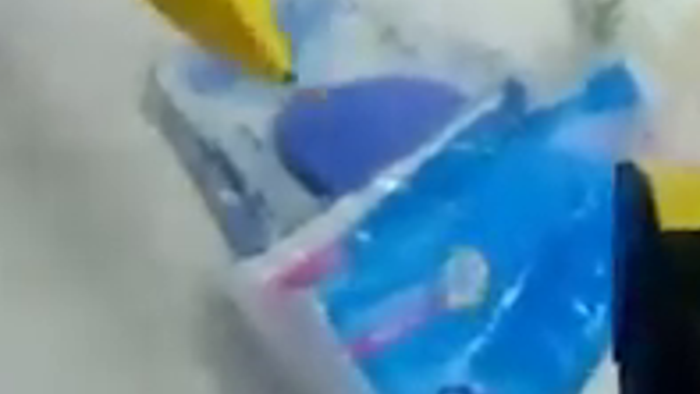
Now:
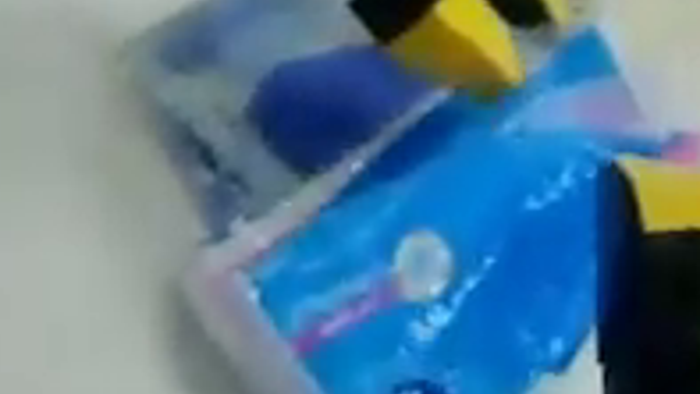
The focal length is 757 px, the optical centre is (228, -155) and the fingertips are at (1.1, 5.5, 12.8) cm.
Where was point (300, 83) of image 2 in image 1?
[330, 108]
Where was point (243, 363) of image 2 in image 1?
[295, 369]
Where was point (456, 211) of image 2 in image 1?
[494, 231]
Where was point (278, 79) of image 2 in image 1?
[304, 103]
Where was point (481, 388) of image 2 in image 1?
[521, 393]
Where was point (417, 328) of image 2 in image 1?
[461, 338]
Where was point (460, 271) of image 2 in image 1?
[498, 286]
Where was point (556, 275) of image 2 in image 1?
[584, 291]
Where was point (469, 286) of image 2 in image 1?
[507, 300]
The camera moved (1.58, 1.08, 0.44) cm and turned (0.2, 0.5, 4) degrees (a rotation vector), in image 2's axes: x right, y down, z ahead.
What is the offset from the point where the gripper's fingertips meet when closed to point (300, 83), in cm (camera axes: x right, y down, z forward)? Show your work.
Match in image 1: (330, 108)
Lens distortion: too large to triangulate
Depth ~ 28.4 cm
Right of the camera ~ 2.8 cm
Down from the camera ~ 9.3 cm
Offset = (right, down, depth) - fingertips = (2.8, 9.3, 28.4) - (1.1, 5.5, 12.8) = (1.7, 3.8, 15.6) cm
If I closed now, would that point be between the fingertips? no
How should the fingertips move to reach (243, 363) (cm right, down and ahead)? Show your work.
Match in image 1: (295, 369)
Lens distortion: too large to triangulate
Depth ~ 17.5 cm
Right of the camera ~ 0.4 cm
Down from the camera ~ 14.5 cm
Offset = (right, down, depth) - fingertips = (0.4, 14.5, 17.5) - (1.1, 5.5, 12.8) = (-0.7, 9.0, 4.7) cm
If I closed now, would that point be between the fingertips? no
